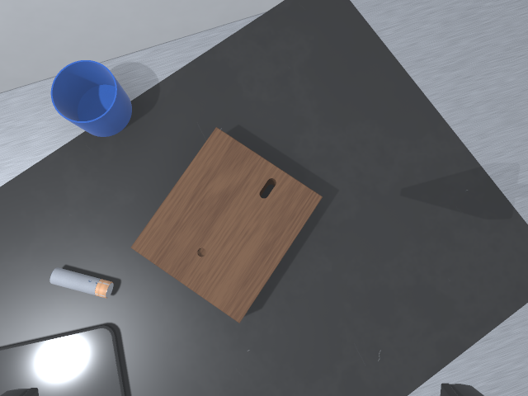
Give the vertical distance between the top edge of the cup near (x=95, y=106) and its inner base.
4.4 centimetres
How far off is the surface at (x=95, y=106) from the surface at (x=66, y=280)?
15.7 centimetres
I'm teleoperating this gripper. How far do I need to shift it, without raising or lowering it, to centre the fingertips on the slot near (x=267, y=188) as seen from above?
9.1 centimetres
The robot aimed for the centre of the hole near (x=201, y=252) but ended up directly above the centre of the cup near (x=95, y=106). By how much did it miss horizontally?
16.3 centimetres
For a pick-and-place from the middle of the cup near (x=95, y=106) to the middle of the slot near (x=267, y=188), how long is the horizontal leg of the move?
17.0 centimetres
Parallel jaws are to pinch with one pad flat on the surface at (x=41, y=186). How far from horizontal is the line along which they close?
90°
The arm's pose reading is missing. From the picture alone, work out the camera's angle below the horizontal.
82°
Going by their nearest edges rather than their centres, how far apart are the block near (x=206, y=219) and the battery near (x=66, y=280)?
3.6 centimetres
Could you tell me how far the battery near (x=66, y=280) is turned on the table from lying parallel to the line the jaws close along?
15°
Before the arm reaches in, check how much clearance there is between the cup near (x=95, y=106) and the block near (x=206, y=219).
7.6 centimetres
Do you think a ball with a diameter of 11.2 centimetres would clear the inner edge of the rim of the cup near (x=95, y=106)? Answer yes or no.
no
